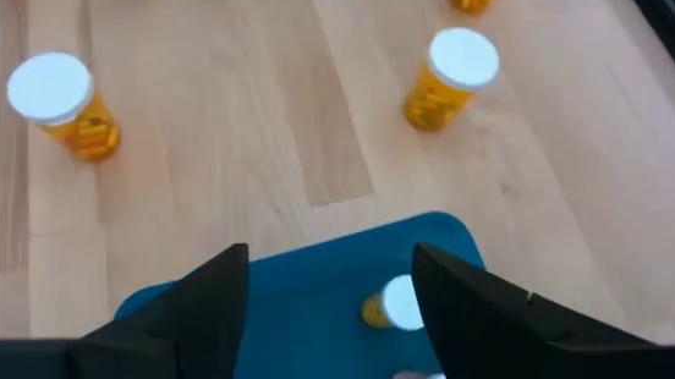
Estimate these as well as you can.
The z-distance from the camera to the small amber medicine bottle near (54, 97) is 22.2 cm.
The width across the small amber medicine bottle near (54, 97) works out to 4.1 cm.
